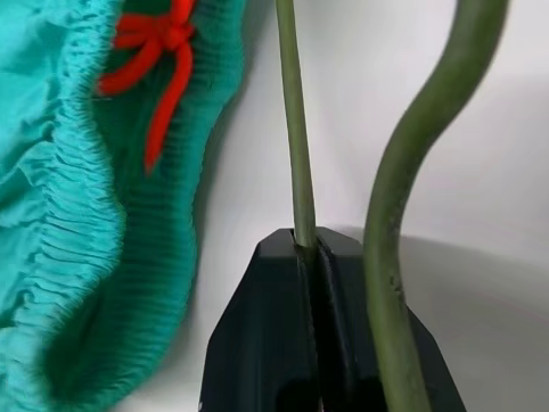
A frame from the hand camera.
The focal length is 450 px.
| closer: the spot at pixel 195,231 or the spot at pixel 317,253 | The spot at pixel 317,253. |
| depth to the spot at pixel 308,174 | 8cm. |
| the spot at pixel 484,25 camera distance | 5cm. |
